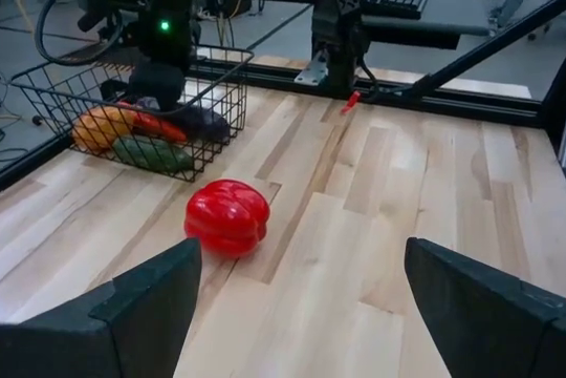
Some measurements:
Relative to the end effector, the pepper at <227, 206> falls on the left.
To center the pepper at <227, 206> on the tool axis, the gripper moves 57 millimeters left and 73 millimeters down.
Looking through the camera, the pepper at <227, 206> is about 338 millimeters away.
